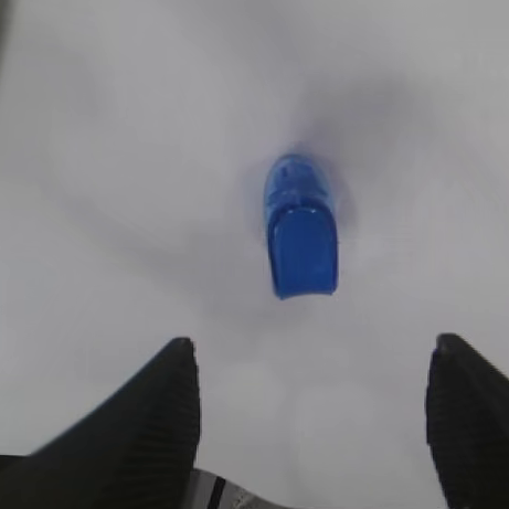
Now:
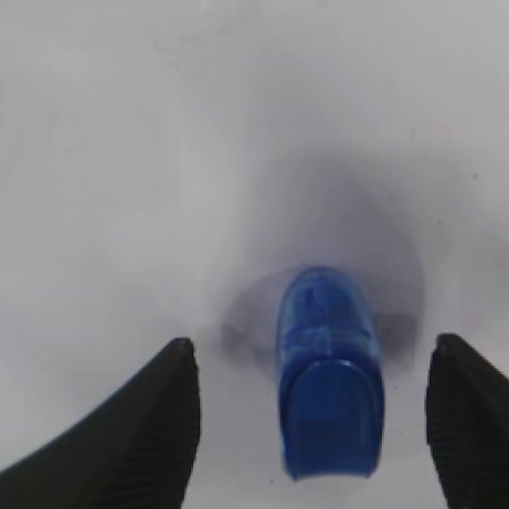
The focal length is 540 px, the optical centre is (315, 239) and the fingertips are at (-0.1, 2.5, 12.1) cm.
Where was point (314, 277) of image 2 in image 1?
[287, 161]
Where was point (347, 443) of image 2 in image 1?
[315, 268]
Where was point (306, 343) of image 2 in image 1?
[283, 200]
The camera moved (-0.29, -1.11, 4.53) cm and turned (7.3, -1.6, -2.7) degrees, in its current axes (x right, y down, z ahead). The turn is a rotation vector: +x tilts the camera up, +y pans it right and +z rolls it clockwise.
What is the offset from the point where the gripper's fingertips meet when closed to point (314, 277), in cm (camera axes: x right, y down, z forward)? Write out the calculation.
In image 1: (287, 161)
Lens distortion: small
Without the rotation = (287, 161) rotated by (-7.3, 1.6, 2.7) degrees = (304, 229)
Parallax in y = 229 − 277 = -48 px
Pixels from centre = 229 − 239 = -10 px
Depth = (focal length × move down − pixels from centre × move ahead) / parallax = (540 × (-1.11) − (-10) × 4.53) / (-48) = (-599.4 − (-45.3)) / (-48) = -554.1 / (-48) = 11.5 cm
Right of the camera = (x − centre x) × depth / focal length = (314 − 315) × 11.5 / 540 = 0.0 cm
Down from the camera = (y − centre y) × depth / focal length = (277 − 239) × 11.5 / 540 = 0.8 cm
From the fingertips = (right, down, depth) − fingertips = (0.0, 0.8, 11.5) − (-0.1, 2.5, 12.1) = (0.1, -1.7, -0.6) cm
Between the fingers? no
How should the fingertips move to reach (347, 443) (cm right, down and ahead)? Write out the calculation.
In image 1: (315, 268)
Lens distortion: small
Without the rotation = (315, 268) rotated by (-7.3, 1.6, 2.7) degrees = (327, 338)
Parallax in y = 338 − 443 = -105 px
Pixels from centre = 338 − 239 = 99 px
Depth = (focal length × move down − pixels from centre × move ahead) / parallax = (540 × (-1.11) − 99 × 4.53) / (-105) = (-599.4 − 448.47) / (-105) = -1047.87 / (-105) = 10.0 cm
Right of the camera = (x − centre x) × depth / focal length = (347 − 315) × 10.0 / 540 = 0.6 cm
Down from the camera = (y − centre y) × depth / focal length = (443 − 239) × 10.0 / 540 = 3.8 cm
From the fingertips = (right, down, depth) − fingertips = (0.6, 3.8, 10.0) − (-0.1, 2.5, 12.1) = (0.7, 1.3, -2.1) cm
Between the fingers? yes
